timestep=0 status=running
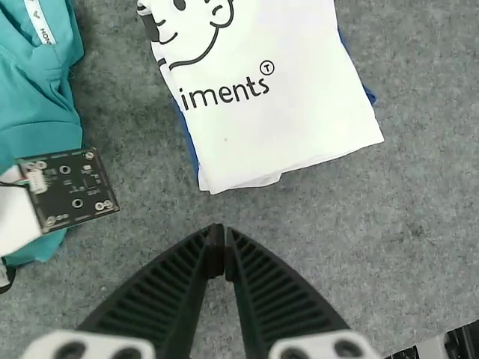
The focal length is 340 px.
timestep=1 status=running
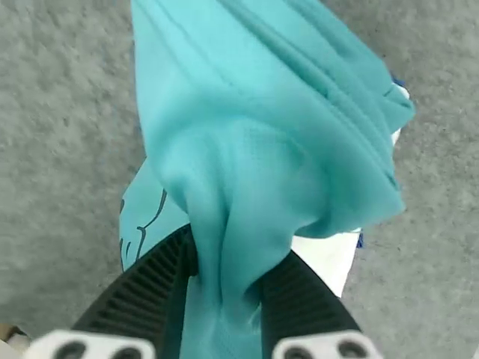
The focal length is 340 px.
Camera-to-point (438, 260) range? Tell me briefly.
Its depth is about 342 mm.
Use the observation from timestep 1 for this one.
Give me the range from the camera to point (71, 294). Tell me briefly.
Point (71, 294) sits about 257 mm away.
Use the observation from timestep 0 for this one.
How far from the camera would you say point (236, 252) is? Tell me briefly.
It's about 116 mm away.
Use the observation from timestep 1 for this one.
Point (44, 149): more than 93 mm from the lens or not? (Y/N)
Y
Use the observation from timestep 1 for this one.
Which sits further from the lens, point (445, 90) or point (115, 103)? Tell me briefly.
Probably point (445, 90).
